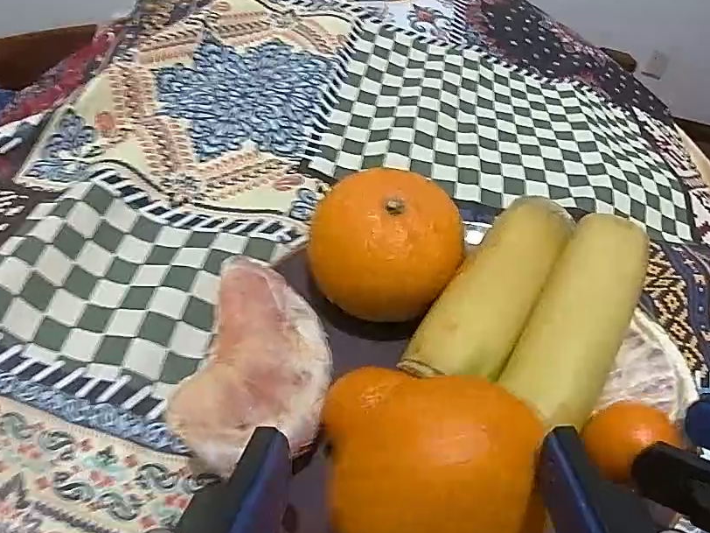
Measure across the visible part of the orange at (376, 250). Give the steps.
True size ≈ 6.5 cm
Edges: (335, 305), (431, 180)
Apparent size = √((431 - 335)² + (305 - 180)²) = 158 px
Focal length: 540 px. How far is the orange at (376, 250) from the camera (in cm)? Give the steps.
Depth = focal length · true size / apparent size = 540 · 6.5 / 158 = 22.2 cm
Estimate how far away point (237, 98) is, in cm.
32.3
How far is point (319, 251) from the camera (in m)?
0.213
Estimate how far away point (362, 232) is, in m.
0.206
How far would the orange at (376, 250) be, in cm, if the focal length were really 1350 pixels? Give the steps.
Depth = focal length · true size / apparent size = 1350 · 6.5 / 158 = 55.5 cm
